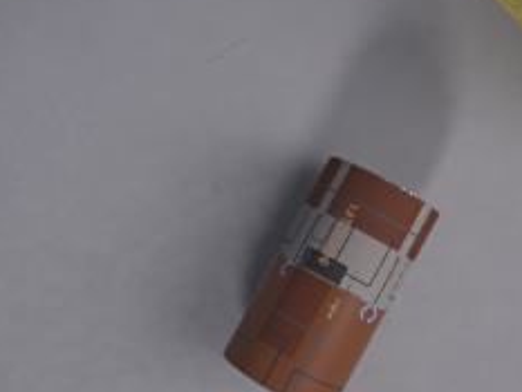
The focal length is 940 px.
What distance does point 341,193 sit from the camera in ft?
0.78

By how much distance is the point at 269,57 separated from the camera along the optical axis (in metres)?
0.27

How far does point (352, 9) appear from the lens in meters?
0.27

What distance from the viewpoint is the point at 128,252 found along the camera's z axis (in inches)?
10.67

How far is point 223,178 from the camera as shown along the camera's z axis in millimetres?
271

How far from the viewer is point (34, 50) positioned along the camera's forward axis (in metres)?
0.27
